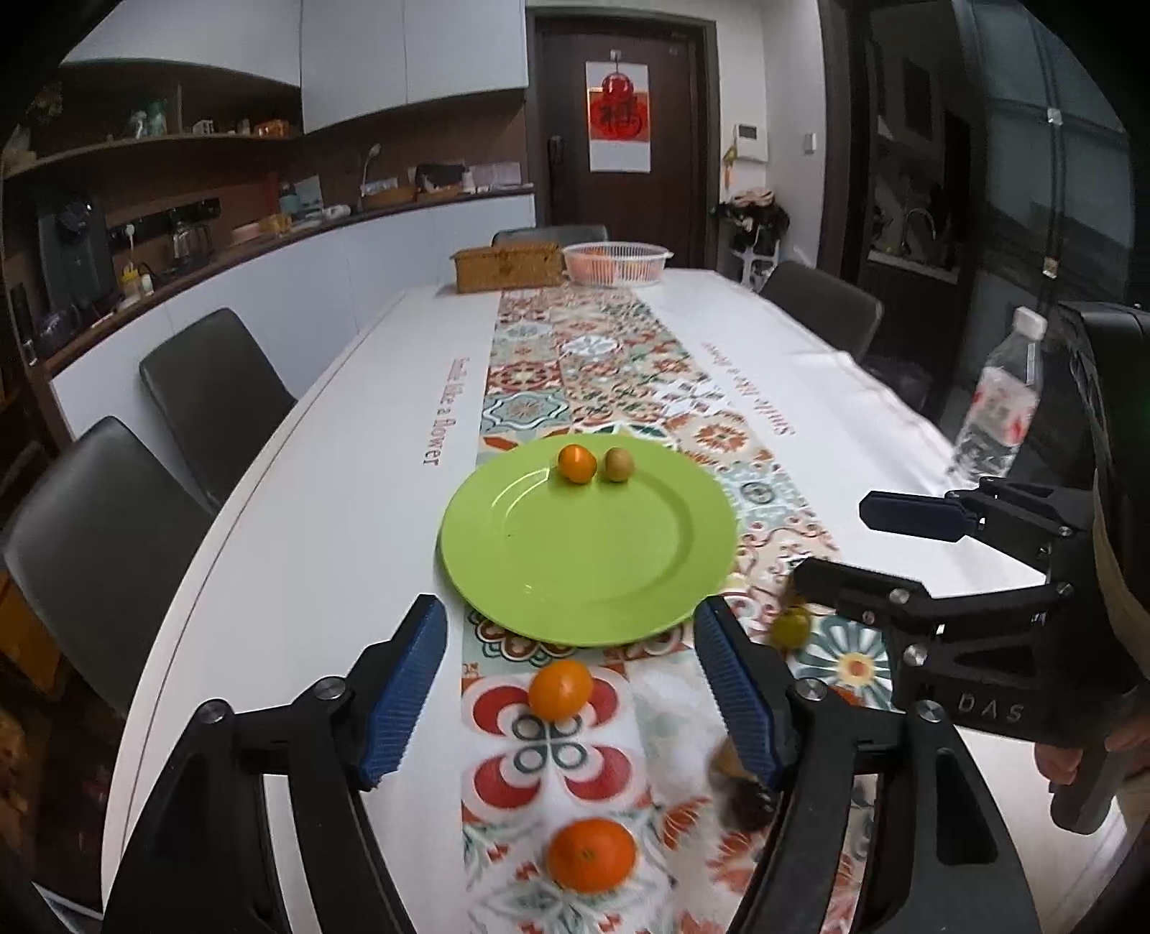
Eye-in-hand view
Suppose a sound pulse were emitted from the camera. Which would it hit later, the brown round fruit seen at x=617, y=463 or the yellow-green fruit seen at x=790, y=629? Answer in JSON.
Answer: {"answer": "the brown round fruit"}
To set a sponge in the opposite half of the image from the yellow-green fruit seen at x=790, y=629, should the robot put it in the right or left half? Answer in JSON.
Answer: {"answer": "left"}
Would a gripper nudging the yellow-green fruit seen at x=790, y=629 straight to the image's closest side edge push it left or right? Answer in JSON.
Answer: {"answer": "right"}
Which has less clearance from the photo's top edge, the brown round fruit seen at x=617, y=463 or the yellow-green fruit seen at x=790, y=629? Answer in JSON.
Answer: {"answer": "the brown round fruit"}
